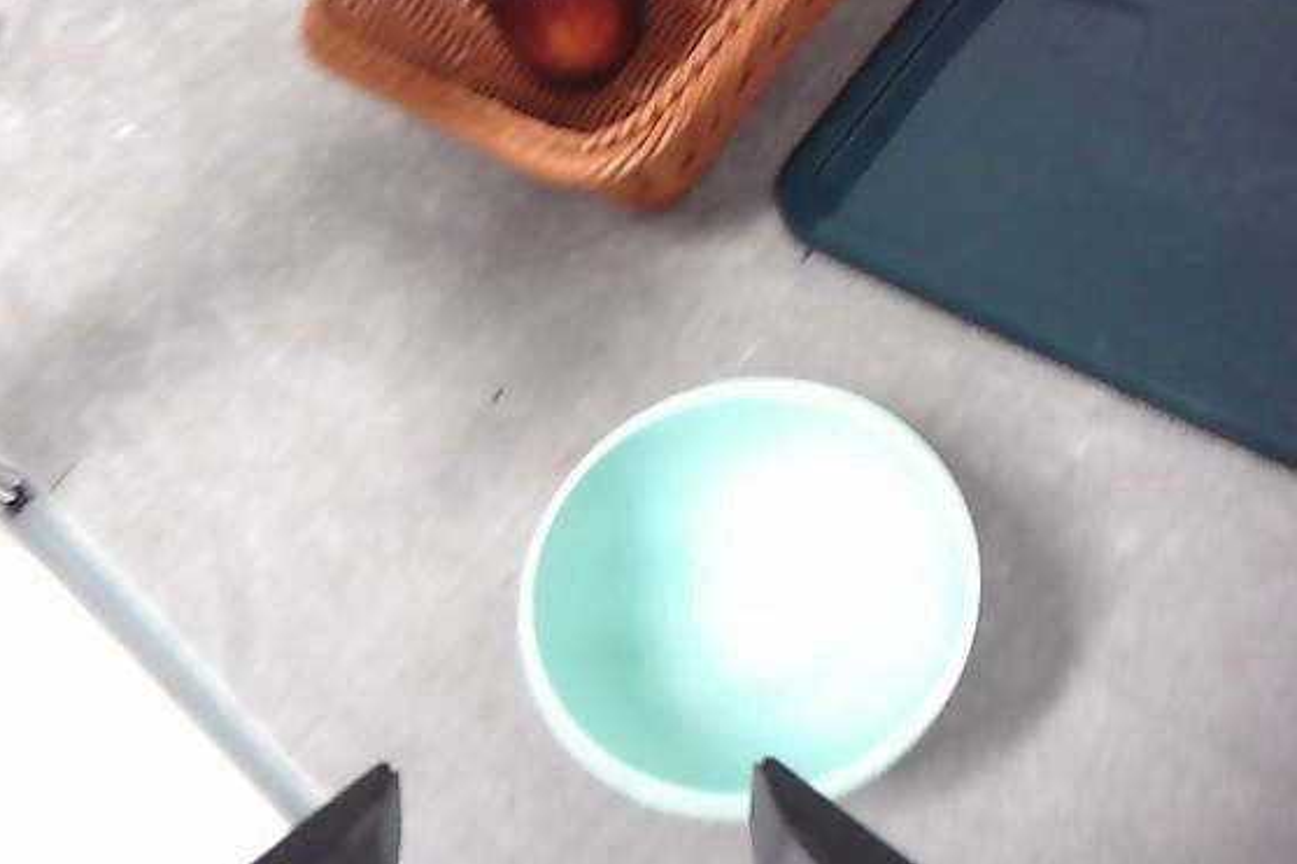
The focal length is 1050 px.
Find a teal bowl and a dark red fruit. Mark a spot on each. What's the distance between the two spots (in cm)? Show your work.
Teal bowl: pixel (750, 583), depth ≈ 33.1 cm
Dark red fruit: pixel (576, 36), depth ≈ 39.0 cm
Gap in the image plane ≈ 20.8 cm
Depth gap = 39.0 - 33.1 = 5.9 cm
Distance = sqrt(gap in the image plane^2 + depth gap^2) = sqrt(20.8^2 + 5.9^2) = 21.6 cm
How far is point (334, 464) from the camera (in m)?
0.41
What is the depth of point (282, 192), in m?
0.48
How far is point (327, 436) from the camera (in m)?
0.42
